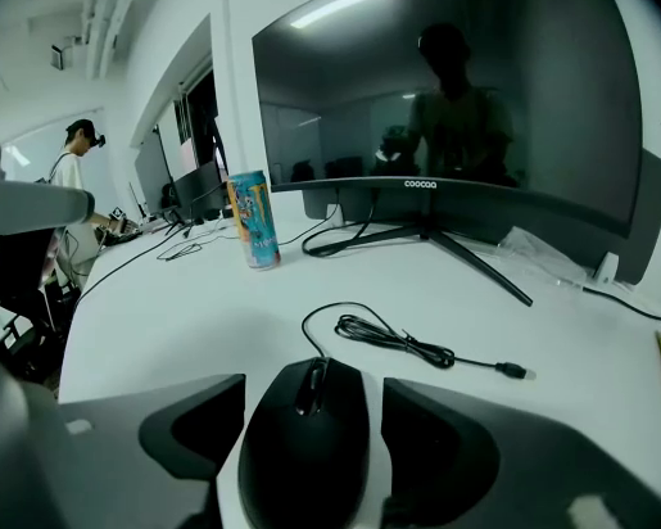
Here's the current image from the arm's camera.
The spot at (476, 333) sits 0.153 m from the camera.
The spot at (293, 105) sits 0.300 m from the camera.
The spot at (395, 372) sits 0.130 m from the camera.
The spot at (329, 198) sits 0.453 m from the camera.
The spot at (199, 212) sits 0.805 m from the camera.
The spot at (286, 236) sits 0.441 m from the camera.
